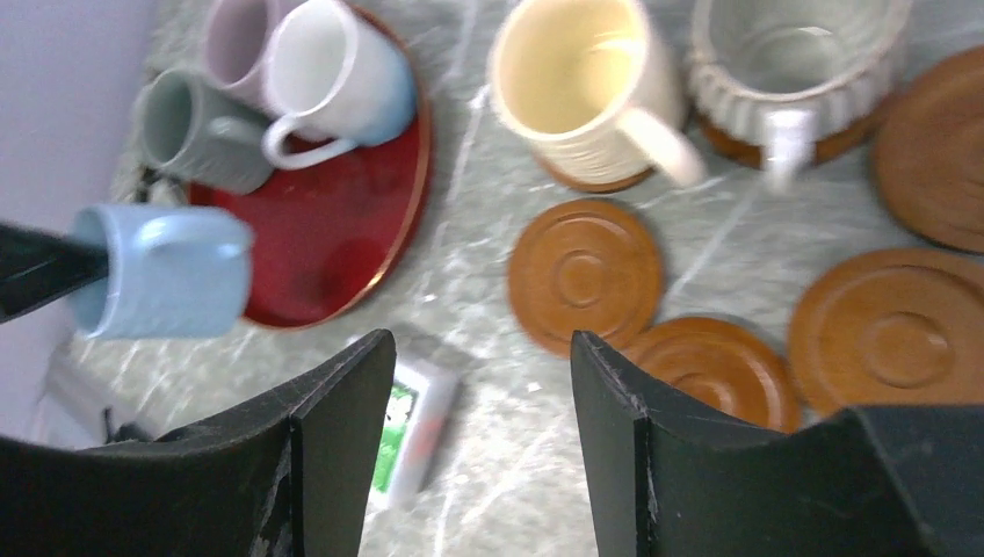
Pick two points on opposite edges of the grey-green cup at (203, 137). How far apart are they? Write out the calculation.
True size ≈ 8.7 cm
Opposite edges: (190, 182), (218, 91)
Apparent size = √((218 - 190)² + (182 - 91)²) = 95 px
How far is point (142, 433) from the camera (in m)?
0.568
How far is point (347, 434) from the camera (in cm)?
10.5
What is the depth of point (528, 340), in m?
0.370
